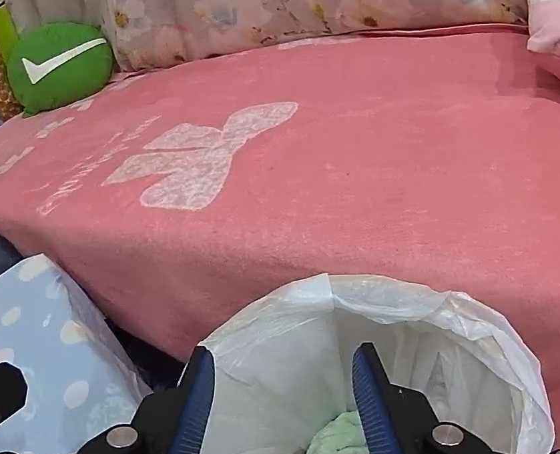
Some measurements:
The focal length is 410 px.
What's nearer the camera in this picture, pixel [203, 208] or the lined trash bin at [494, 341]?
lined trash bin at [494, 341]
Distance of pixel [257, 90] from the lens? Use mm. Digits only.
698
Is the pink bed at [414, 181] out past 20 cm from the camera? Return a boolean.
true
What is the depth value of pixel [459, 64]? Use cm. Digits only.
60.4
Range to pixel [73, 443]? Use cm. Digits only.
27.7
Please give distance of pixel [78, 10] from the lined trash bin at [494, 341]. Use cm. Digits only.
139.2
